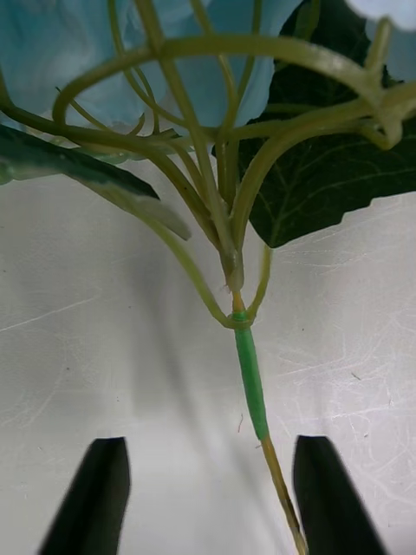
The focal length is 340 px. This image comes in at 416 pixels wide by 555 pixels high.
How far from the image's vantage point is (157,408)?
0.390 ft

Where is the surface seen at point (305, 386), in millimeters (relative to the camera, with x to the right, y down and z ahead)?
(37, 39, 122)

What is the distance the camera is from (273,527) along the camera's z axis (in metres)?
0.129

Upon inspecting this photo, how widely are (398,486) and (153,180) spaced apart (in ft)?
0.479

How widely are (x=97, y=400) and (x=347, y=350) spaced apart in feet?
0.293

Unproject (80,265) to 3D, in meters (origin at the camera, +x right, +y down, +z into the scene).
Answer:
(-0.040, -0.004, 0.110)

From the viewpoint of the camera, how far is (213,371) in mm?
119

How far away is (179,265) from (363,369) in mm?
76

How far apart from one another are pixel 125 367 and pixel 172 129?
0.078 metres

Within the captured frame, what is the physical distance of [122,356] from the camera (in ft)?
0.378

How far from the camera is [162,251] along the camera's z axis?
0.111 m

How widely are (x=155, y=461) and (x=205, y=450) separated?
18mm

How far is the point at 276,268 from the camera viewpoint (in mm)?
115

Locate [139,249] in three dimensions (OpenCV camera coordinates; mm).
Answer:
(-21, -10, 111)

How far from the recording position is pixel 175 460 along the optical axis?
0.401ft

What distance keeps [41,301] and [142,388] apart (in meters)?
0.045

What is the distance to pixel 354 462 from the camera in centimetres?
12.8

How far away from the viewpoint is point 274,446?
125 mm
